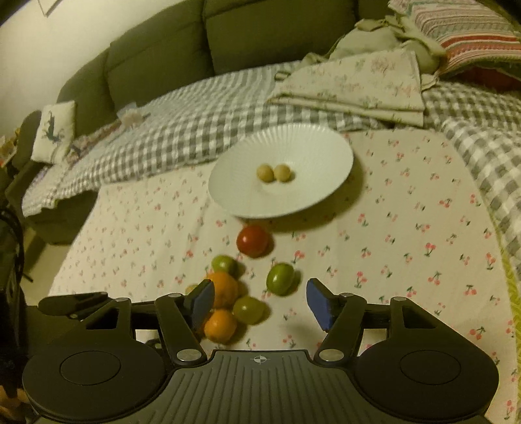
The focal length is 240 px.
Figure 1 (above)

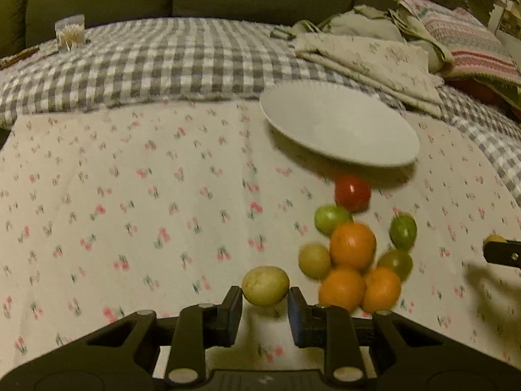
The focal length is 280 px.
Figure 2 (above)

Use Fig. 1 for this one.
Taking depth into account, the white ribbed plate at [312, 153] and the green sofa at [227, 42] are 70.0 centimeters apart.
